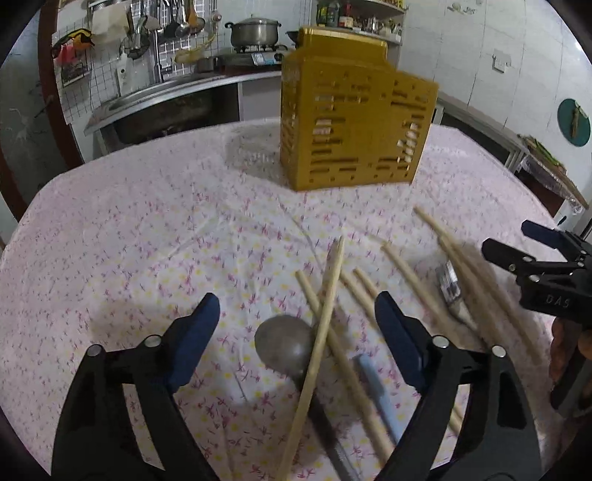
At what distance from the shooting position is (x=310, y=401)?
0.336 feet

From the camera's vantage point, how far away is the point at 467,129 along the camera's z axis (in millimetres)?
895

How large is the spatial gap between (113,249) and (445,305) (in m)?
0.288

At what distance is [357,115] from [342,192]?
0.262 feet

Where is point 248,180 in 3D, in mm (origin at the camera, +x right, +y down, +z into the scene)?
(-50, -59, 233)

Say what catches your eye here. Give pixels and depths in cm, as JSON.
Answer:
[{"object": "pale blue handle", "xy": [377, 392], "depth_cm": 10.4}, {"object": "yellow slotted utensil holder", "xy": [351, 121], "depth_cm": 18.1}, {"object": "spoon", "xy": [282, 346], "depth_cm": 12.5}]

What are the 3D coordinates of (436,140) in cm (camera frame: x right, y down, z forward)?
(28.4, -19.3, 36.9)

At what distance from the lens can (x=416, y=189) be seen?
24.2 cm

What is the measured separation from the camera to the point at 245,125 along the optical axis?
13.20 inches

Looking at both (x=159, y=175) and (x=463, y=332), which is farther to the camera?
(x=159, y=175)

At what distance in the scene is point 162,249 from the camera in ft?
0.544

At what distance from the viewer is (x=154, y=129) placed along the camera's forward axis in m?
0.696

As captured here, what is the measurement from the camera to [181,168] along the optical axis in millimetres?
247

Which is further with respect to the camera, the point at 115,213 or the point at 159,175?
the point at 159,175

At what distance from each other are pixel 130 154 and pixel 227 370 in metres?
0.360

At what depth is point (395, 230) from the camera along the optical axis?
0.193 metres

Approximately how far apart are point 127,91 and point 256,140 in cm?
110.6
